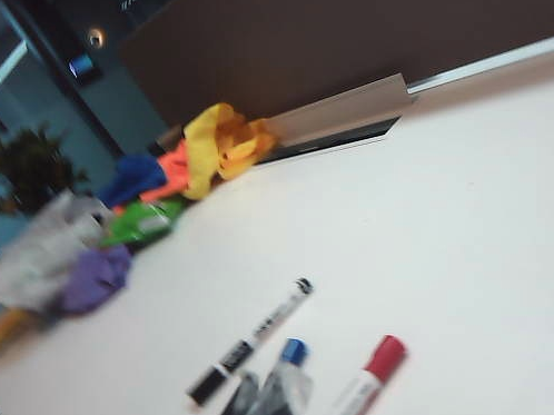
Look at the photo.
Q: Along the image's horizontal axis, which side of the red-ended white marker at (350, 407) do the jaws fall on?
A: left
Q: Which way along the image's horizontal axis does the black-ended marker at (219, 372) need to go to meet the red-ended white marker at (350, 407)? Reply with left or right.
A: right
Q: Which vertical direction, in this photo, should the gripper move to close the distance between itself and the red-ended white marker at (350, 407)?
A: down
